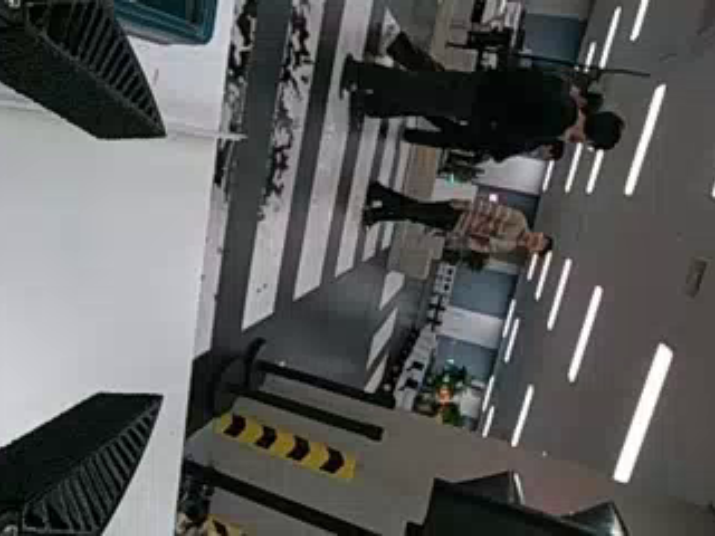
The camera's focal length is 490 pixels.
Prompt: Is the spot at (77, 398) nearer to the camera than the spot at (244, 83), or the other way round?
A) the spot at (77, 398)
B) the spot at (244, 83)
Response: A

Prompt: quick check: the spot at (108, 356) or the spot at (282, 414) closer to cam?
A) the spot at (282, 414)
B) the spot at (108, 356)
Response: B

Prompt: which one is more distant the spot at (269, 501) or the spot at (342, 423)
A) the spot at (342, 423)
B) the spot at (269, 501)
Response: A

Prompt: Let me know the depth of the spot at (217, 208).
A) 3.7 m
B) 0.7 m
C) 2.1 m
D) 1.2 m
Response: C

